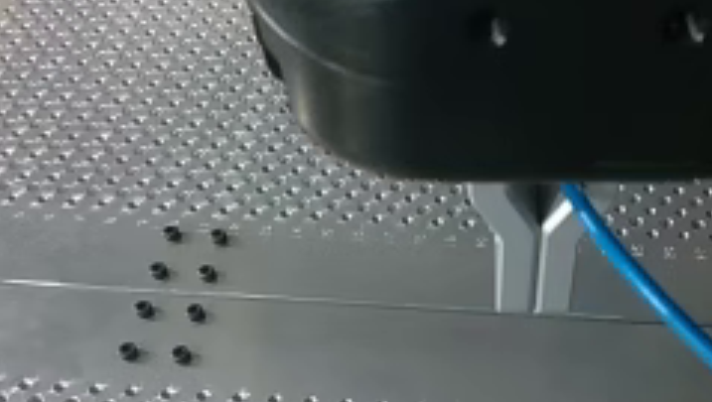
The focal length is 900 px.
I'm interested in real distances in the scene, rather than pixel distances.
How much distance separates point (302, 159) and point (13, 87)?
0.23m

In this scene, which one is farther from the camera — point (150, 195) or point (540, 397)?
point (150, 195)

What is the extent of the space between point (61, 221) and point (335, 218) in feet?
0.57

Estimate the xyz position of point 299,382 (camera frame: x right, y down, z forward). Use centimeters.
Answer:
(-3.2, 10.2, 51.1)

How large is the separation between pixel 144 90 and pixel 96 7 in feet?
0.39

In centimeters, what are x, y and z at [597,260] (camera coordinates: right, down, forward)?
(15.1, 3.7, 55.6)

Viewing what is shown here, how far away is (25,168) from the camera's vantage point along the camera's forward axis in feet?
2.12

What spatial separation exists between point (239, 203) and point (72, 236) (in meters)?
0.10

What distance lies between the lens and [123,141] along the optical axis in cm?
66.0

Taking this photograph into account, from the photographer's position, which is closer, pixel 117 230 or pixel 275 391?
pixel 275 391

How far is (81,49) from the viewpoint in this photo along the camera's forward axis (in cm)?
73.5

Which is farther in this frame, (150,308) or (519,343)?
(150,308)

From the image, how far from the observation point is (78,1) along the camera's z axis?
77.9 centimetres

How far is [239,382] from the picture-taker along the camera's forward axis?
514mm

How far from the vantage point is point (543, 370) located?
0.50 meters

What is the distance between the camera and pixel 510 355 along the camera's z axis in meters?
0.51

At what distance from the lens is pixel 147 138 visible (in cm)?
66.0

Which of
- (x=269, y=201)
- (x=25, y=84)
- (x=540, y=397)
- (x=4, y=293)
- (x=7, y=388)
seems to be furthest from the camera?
(x=25, y=84)

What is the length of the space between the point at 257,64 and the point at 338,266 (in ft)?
0.70

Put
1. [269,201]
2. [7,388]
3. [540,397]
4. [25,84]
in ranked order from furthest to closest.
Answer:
[25,84] > [269,201] > [7,388] > [540,397]

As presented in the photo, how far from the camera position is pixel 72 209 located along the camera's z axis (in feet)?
2.02

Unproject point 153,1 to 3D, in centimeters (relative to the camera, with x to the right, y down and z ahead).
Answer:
(-16.2, -16.1, 77.4)

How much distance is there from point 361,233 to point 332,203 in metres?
0.03
